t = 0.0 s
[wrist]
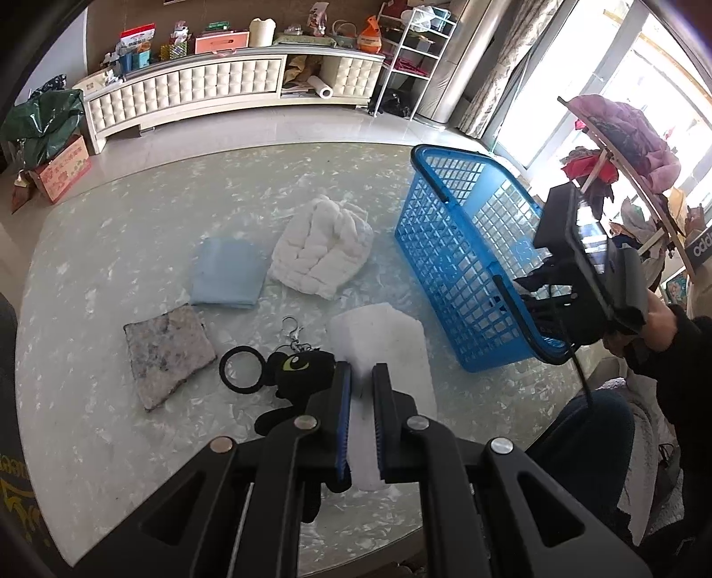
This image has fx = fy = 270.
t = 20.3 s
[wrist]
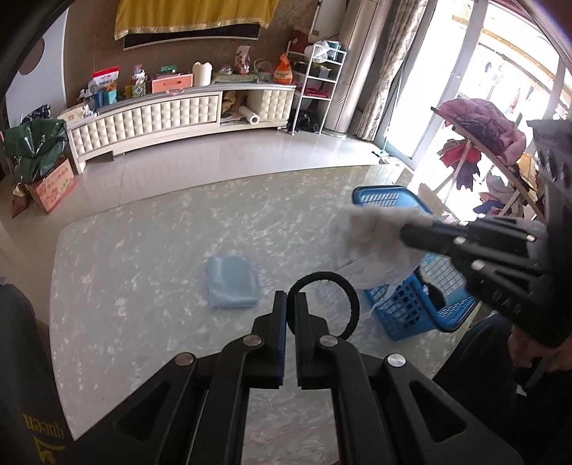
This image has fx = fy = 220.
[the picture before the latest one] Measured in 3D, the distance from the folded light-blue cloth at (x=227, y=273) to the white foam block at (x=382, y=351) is eight inches.
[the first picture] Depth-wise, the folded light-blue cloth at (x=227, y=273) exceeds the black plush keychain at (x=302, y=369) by three inches.
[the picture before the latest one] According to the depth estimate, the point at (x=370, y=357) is five inches from the camera.
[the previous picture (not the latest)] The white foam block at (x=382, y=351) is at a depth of five inches.
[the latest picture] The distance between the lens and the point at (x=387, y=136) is seventy-five inches.
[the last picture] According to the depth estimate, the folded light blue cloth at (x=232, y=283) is thirteen inches from the camera.
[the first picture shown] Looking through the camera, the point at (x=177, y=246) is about eleven inches away.
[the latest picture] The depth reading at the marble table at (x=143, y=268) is twelve inches.
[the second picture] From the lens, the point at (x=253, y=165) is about fifty-one inches away.
